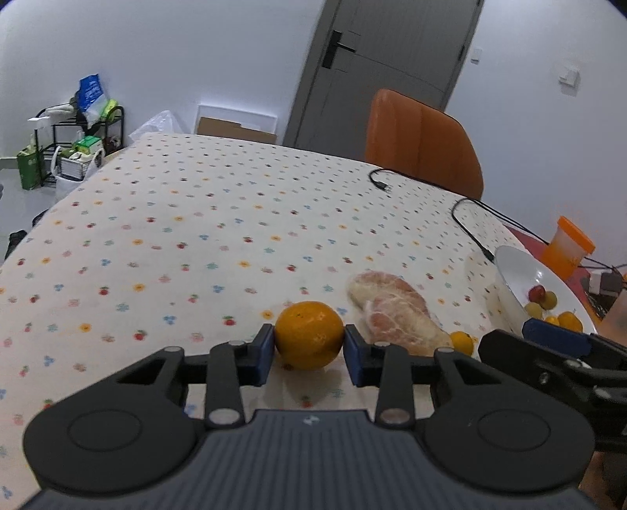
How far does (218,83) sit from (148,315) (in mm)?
1572

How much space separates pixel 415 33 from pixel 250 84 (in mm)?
978

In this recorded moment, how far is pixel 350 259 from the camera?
0.863 ft

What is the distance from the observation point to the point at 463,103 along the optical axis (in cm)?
131.0

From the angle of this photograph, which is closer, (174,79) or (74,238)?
(74,238)

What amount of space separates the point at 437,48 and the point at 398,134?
1261 mm

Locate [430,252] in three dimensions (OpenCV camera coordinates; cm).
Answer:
(13.6, -1.2, 31.4)

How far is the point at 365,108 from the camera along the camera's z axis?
4.831 feet

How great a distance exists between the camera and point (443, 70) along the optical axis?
1319 millimetres

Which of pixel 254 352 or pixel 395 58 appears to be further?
pixel 395 58

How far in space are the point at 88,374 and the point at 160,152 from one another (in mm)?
317

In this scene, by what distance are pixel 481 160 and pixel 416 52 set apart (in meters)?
0.730

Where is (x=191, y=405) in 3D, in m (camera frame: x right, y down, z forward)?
(-0.060, 0.071, 0.125)

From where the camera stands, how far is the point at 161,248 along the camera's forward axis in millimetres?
205

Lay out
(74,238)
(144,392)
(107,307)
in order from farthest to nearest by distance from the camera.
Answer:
(74,238)
(107,307)
(144,392)

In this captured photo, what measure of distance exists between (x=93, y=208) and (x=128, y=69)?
5.278ft

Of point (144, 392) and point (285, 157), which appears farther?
point (285, 157)

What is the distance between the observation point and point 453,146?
694 mm

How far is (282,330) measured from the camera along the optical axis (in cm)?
14.2

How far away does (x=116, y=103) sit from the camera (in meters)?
1.187

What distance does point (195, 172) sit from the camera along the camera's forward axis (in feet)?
1.036

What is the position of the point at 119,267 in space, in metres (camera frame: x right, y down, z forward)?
(-0.136, 0.003, 0.177)

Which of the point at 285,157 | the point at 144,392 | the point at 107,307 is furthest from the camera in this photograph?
the point at 285,157
